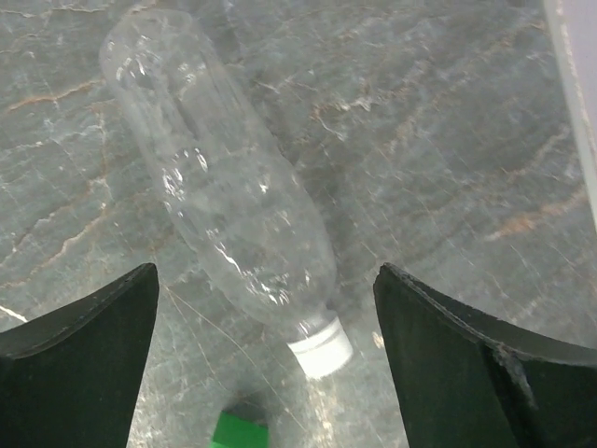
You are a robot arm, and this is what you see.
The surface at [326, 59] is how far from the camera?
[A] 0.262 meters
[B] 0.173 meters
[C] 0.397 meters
A
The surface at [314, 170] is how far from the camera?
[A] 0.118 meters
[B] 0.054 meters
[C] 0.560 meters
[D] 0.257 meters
D
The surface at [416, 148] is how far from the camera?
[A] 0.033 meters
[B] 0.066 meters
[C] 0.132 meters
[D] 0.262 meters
D
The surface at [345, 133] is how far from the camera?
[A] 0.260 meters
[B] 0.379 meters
A
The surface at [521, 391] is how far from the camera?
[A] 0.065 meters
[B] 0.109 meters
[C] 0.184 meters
A
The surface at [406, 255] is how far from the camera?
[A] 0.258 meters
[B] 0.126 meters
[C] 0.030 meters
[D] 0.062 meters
A
